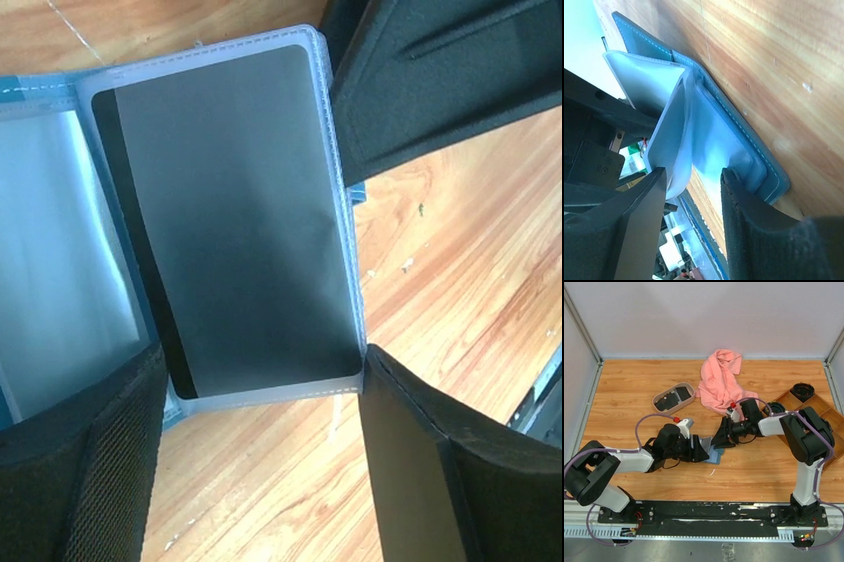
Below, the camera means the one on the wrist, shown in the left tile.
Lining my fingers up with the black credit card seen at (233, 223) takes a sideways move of 0.9cm to the left.
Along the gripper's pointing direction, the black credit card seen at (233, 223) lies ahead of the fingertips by 1.3cm.
